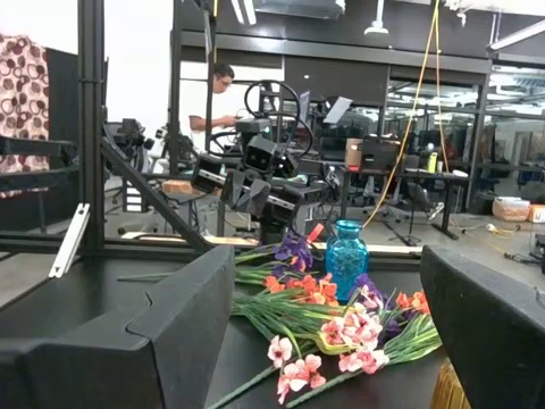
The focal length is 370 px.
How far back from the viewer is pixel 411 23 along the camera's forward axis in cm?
428.4

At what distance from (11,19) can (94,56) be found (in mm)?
2954

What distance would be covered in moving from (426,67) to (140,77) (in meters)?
3.35

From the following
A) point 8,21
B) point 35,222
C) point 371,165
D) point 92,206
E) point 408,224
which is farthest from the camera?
point 408,224

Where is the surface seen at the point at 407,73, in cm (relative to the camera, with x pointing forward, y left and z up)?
(441.7, -167.3, 162.7)

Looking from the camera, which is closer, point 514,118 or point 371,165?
point 371,165

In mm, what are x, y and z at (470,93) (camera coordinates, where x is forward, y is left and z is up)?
(4525, -2561, 1430)

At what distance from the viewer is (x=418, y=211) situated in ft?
15.93

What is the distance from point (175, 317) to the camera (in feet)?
0.23

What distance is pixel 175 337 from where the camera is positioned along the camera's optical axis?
0.226 feet

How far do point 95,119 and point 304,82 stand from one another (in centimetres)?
398.9

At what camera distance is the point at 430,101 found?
14.860 feet

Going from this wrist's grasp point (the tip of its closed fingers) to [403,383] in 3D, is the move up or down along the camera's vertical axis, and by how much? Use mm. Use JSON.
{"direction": "down", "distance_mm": 184}

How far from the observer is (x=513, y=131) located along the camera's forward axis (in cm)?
470.8

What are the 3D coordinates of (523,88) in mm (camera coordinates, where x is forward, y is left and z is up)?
(4592, -3351, 1550)

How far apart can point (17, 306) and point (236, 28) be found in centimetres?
431.2

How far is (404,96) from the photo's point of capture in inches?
176.72

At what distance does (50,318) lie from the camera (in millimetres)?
511

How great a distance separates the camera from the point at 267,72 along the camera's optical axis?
4397 mm

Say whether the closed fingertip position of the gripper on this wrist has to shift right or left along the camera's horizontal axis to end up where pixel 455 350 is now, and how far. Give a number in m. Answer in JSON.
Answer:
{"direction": "right", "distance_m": 0.025}

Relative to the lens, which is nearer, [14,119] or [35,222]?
[14,119]

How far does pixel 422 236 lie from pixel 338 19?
2.72m

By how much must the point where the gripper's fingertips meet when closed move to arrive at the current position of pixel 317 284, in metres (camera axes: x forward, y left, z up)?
(0.468, -0.052, -0.108)

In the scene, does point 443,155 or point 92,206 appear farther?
point 443,155

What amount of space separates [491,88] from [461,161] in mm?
1037

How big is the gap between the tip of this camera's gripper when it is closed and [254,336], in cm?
41.2

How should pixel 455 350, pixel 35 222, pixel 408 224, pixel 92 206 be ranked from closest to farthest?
pixel 455 350 → pixel 92 206 → pixel 35 222 → pixel 408 224
